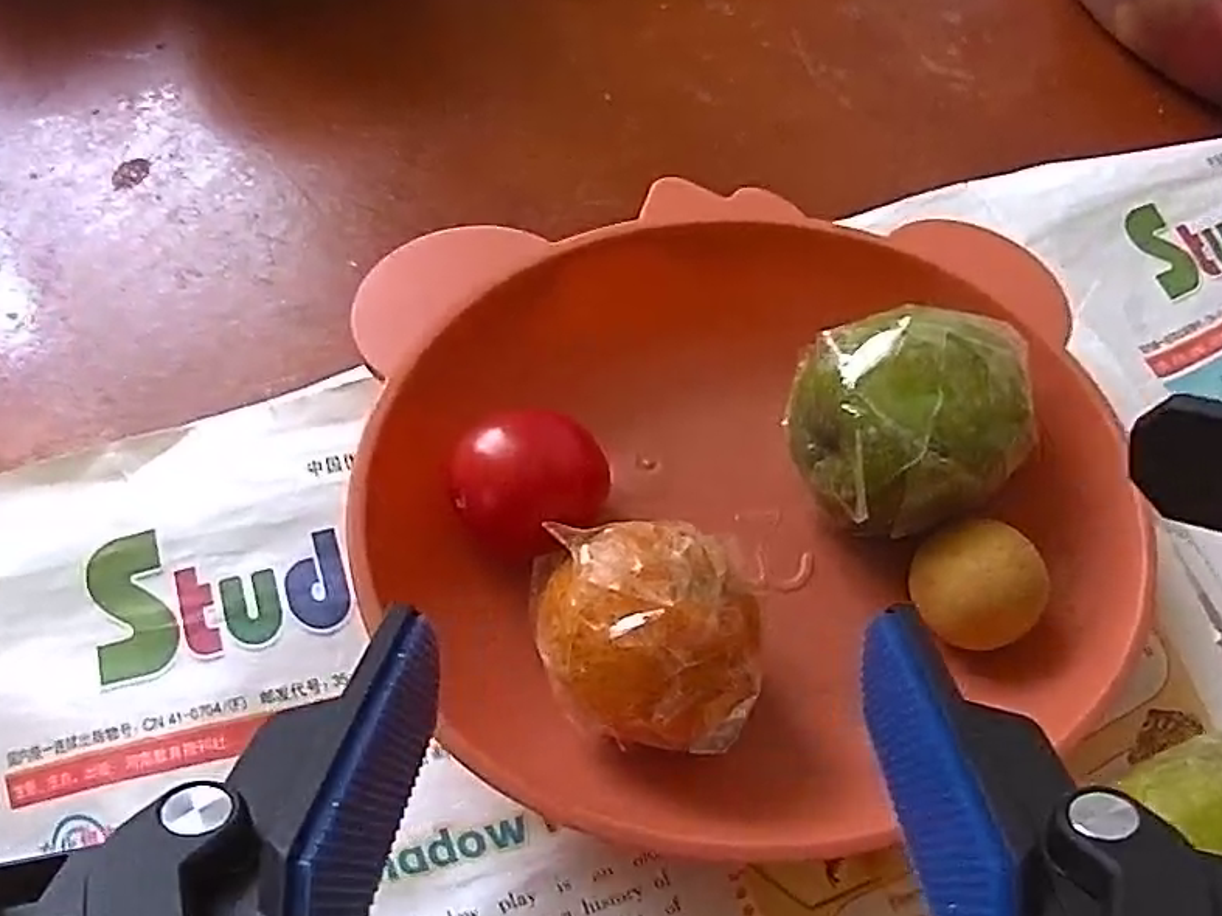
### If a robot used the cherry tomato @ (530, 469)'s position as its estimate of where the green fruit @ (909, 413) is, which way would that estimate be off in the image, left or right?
left

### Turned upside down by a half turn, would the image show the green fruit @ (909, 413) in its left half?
yes

